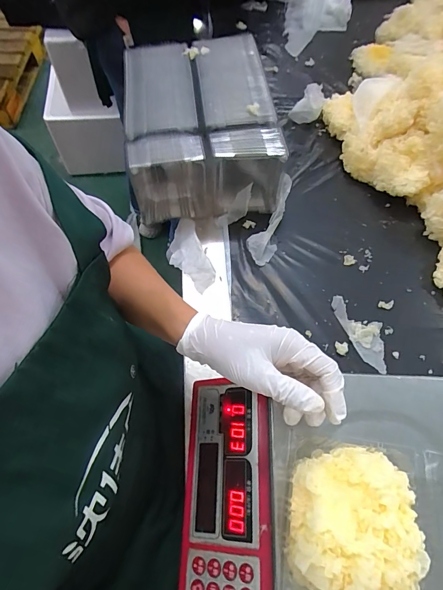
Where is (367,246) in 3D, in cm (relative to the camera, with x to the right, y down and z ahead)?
(24.7, -8.2, 59.5)

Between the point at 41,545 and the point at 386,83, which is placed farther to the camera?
the point at 386,83

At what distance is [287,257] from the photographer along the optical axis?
22.88 inches

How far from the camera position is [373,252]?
1.927 feet

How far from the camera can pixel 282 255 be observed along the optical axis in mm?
582

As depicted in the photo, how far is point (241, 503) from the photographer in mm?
355

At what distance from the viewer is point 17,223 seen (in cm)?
23.6

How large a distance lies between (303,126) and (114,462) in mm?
741

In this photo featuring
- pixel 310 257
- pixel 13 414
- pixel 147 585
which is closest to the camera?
pixel 13 414

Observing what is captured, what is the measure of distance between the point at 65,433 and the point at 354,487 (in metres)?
0.234

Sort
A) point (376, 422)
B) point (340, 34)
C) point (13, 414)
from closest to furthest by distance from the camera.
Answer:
point (13, 414), point (376, 422), point (340, 34)

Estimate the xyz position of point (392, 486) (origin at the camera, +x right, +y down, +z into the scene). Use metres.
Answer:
(0.139, 0.156, 0.286)

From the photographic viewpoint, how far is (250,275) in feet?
1.831

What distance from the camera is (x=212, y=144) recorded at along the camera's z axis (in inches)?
20.19

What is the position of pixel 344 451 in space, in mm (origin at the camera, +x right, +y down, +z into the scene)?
(108, 138, 308)

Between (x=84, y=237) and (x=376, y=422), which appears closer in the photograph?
(x=84, y=237)

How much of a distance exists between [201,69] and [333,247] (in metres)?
0.381

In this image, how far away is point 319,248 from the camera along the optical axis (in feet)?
1.944

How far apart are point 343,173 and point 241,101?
246mm

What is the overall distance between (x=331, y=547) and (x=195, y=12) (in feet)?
3.874

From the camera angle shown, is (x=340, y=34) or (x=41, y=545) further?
(x=340, y=34)

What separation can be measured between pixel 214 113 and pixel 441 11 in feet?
2.917

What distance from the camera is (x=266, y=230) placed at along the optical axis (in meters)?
0.582
